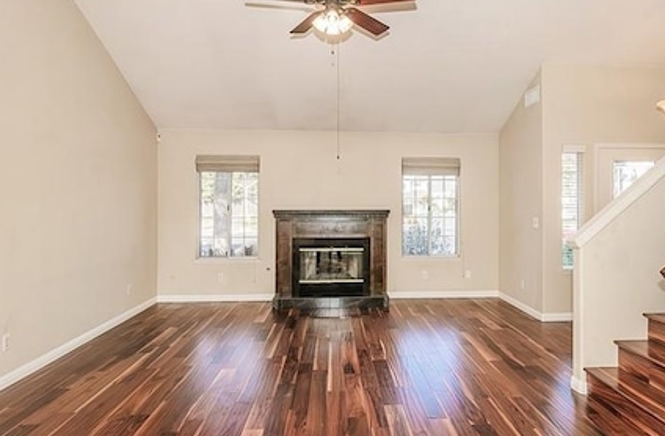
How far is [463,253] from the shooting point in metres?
6.62

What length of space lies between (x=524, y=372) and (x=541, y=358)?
448mm

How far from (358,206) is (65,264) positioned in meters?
3.82

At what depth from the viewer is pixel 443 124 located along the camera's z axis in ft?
21.0

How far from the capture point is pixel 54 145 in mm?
4172

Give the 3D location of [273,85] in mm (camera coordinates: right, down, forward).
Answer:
(-727, -1710, 5612)

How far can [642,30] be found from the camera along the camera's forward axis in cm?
445

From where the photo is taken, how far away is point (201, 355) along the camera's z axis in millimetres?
4218

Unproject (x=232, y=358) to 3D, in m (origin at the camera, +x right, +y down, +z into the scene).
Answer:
(-0.89, 1.29, 4.11)

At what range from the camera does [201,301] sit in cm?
667

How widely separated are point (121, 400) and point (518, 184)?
5.15 m

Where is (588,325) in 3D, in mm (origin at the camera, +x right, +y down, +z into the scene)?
(1943, 809, 3098)

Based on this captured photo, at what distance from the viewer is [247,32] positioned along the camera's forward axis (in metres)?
4.71

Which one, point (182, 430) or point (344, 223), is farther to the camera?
point (344, 223)

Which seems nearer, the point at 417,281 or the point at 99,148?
the point at 99,148

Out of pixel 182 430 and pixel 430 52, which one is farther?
pixel 430 52

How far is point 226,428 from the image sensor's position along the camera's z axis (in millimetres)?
2767

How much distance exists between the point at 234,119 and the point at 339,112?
1.55m

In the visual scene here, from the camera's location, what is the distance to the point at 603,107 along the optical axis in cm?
506

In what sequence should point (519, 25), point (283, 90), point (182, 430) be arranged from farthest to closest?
point (283, 90) > point (519, 25) > point (182, 430)

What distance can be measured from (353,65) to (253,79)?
4.22ft

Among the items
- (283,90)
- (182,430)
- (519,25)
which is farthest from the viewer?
(283,90)

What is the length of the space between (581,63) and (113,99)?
5.62m
